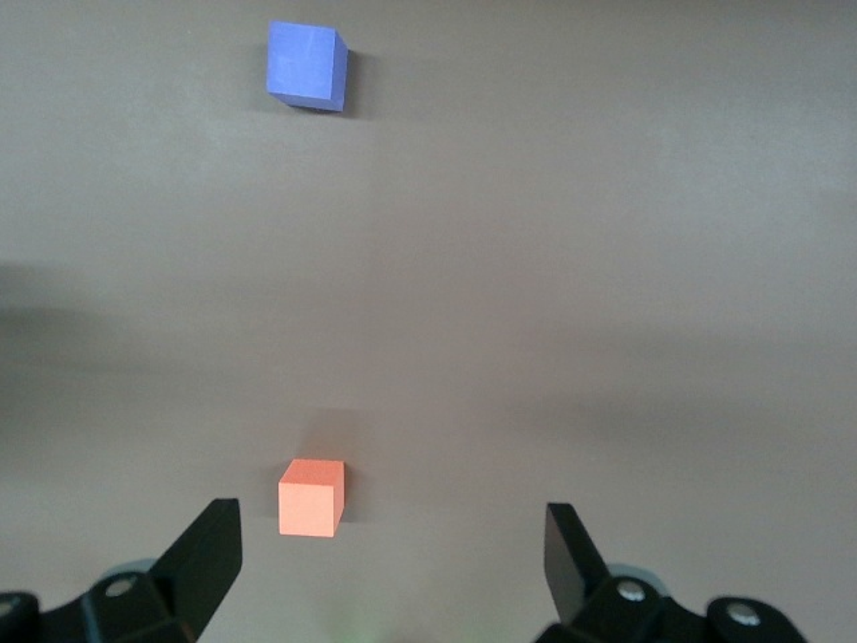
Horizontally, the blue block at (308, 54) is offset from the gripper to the left.
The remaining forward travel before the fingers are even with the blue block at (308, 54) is 13.1 inches.
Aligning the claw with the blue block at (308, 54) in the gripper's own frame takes 3.8 inches left and 10.5 inches up.
